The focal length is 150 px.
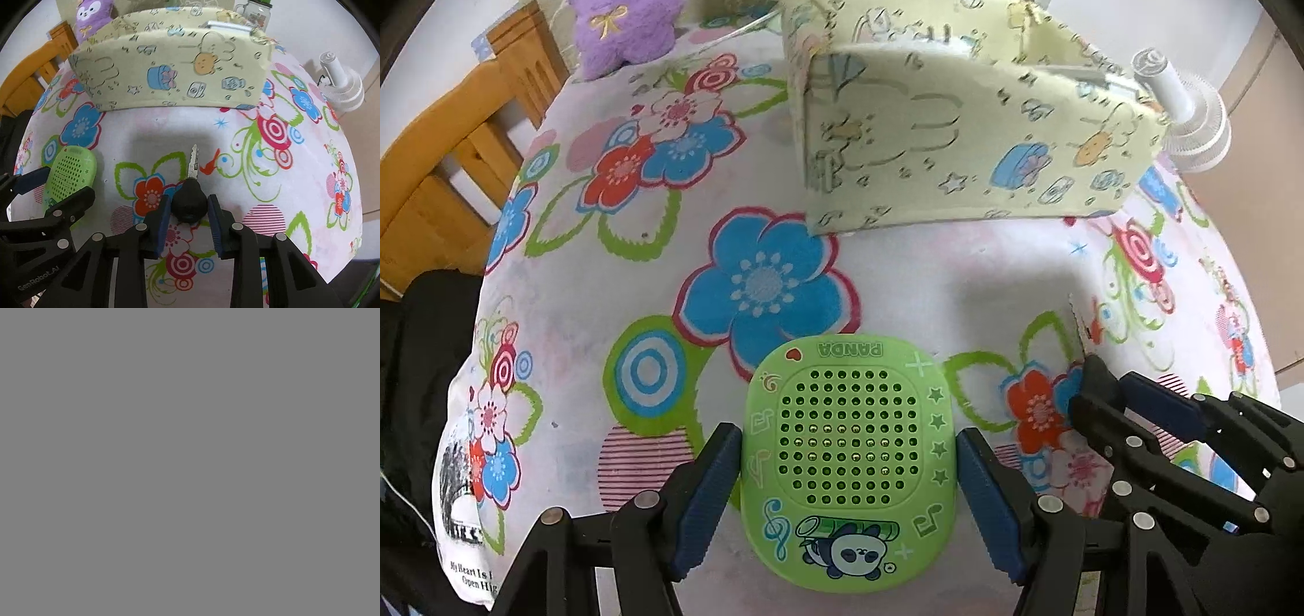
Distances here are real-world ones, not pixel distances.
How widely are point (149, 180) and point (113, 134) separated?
7.3cm

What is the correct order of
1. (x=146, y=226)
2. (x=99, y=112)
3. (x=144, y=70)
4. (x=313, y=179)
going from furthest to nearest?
(x=99, y=112), (x=313, y=179), (x=144, y=70), (x=146, y=226)

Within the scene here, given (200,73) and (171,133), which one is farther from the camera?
(171,133)

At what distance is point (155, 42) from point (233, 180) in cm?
14.3

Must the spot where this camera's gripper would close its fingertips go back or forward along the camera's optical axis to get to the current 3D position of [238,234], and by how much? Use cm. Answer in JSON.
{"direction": "back", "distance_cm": 6.0}

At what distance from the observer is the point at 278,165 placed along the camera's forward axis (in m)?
0.14

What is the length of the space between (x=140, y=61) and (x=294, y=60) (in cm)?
43.9

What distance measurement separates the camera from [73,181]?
10.6cm

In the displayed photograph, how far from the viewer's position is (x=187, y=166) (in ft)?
0.47

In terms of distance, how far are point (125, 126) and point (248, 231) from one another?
0.16 meters

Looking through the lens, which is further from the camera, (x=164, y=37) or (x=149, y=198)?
(x=149, y=198)

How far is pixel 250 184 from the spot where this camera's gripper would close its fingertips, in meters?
0.06

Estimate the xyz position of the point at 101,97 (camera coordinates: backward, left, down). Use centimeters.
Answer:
(-13.8, 10.2, -7.6)

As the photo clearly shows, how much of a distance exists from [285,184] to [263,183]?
3.1 centimetres

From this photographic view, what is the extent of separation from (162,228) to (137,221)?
55mm

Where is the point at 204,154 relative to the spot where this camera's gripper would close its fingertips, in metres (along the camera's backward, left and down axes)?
(-0.018, -0.015, -0.044)

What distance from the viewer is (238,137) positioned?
0.15 metres

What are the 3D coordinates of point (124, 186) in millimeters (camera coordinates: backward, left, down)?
(-134, 64, 24)

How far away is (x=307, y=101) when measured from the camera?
7.54 inches

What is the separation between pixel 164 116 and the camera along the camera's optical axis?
0.533 feet

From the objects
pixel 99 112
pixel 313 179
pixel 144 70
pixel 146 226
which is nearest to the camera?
pixel 146 226

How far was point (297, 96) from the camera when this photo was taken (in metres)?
0.19

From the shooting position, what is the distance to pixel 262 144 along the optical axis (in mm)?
153

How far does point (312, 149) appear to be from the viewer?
0.15 meters

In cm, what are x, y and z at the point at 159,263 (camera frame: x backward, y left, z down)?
(-11.0, 2.7, 9.4)

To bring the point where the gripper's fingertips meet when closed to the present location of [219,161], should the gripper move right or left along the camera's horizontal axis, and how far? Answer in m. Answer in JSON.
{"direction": "right", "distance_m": 0.029}

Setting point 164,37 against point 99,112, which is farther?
point 99,112
